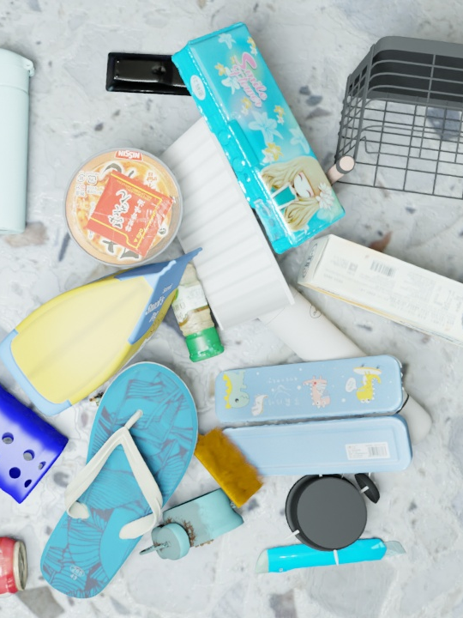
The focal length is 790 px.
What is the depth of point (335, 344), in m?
0.859
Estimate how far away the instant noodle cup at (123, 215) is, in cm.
86.6
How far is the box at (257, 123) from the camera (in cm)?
83.0
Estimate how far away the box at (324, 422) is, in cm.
85.9
